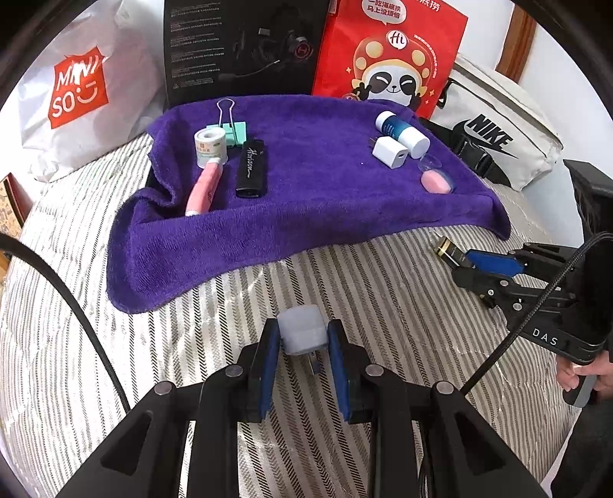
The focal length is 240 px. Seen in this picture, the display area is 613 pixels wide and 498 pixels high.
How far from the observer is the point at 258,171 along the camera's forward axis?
0.18 metres

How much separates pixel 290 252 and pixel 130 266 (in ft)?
0.34

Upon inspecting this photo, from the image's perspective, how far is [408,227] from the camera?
0.18m

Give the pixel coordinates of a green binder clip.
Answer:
(230, 128)

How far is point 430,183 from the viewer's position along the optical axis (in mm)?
213

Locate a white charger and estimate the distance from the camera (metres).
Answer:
(391, 151), 0.215 metres

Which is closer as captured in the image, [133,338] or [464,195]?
[133,338]

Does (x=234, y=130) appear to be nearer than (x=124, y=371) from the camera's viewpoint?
No

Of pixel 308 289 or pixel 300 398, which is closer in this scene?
pixel 300 398

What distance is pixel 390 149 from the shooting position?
8.44 inches

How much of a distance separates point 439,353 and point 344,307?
7.6 centimetres

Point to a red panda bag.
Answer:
(391, 54)

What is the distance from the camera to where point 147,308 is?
0.12 m

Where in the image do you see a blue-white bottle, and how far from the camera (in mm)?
[402,132], 243 mm

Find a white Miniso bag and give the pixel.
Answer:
(81, 92)

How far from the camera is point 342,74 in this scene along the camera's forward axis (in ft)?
0.80

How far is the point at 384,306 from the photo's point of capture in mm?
147

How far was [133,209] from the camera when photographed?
0.11m

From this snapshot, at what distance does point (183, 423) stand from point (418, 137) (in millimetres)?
329

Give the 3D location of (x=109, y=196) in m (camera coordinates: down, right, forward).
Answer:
(-0.068, -0.191, 0.167)

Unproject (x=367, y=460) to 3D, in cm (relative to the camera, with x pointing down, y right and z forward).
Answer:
(10.8, 3.5, 9.2)

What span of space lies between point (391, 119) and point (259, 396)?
329 mm

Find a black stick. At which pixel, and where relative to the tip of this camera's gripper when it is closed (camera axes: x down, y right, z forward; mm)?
[251,169], offset (-113, -42, 48)
